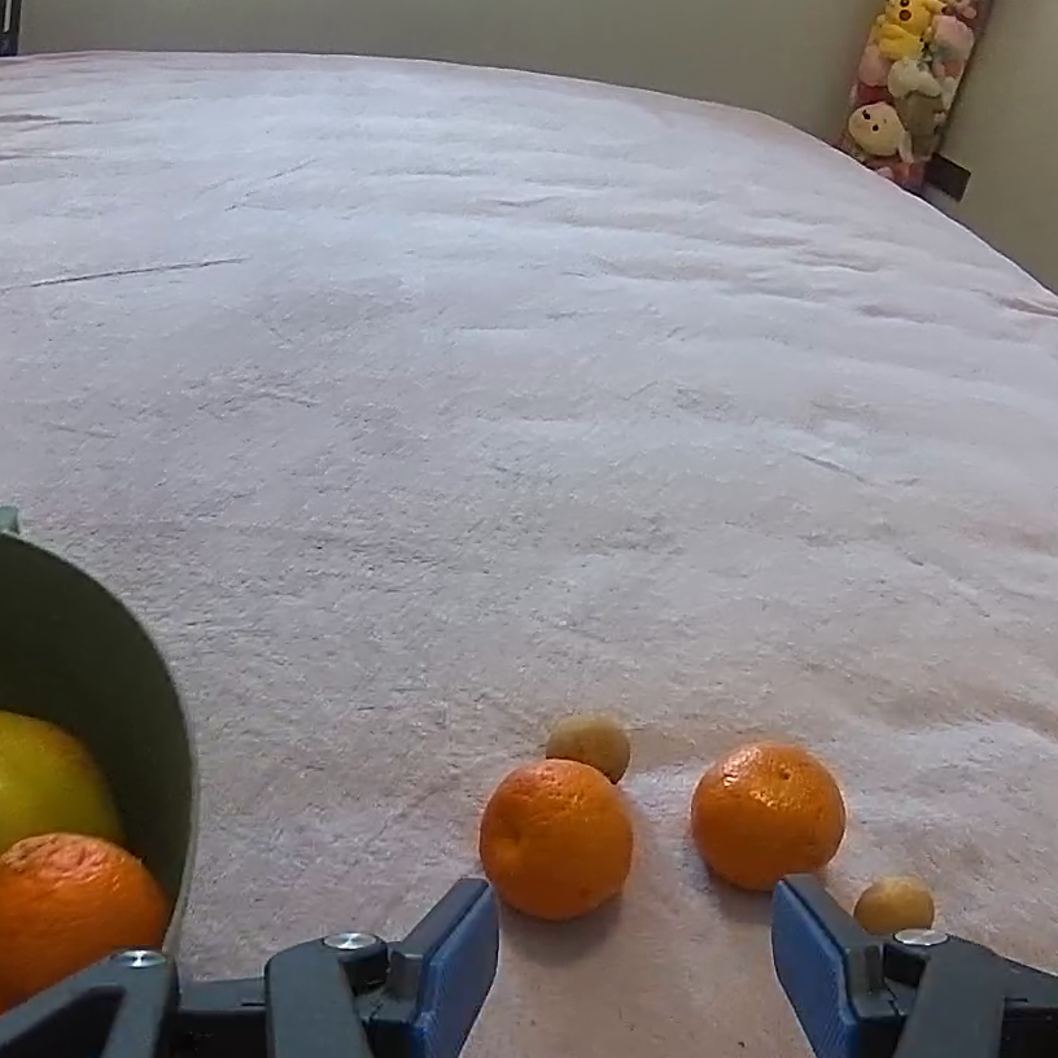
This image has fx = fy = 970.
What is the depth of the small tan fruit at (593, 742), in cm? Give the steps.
Physical span ≈ 2.5 cm
Edge pixels: (554, 727), (630, 756)
Span in the image = √((630 − 554)² + (756 − 727)²) = 81 px
Depth = focal length × physical span / span in the image = 970 × 2.5 / 81 = 29.9 cm
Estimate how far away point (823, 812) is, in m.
0.282
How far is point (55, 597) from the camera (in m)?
0.224
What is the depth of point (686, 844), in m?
0.300
